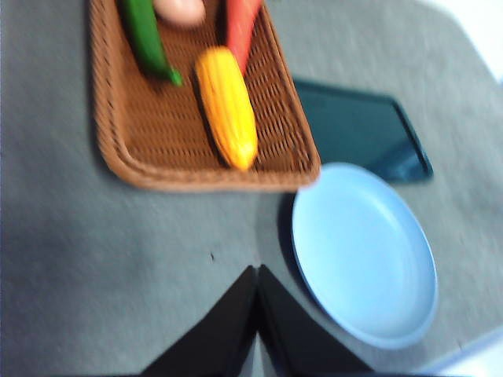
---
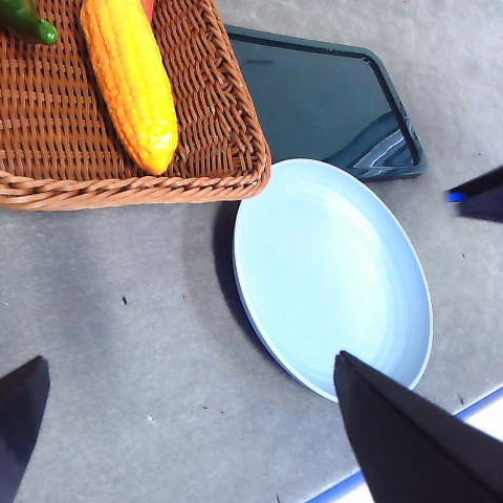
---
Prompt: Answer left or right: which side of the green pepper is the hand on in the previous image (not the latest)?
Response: Right.

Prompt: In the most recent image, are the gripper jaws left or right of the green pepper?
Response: Right.

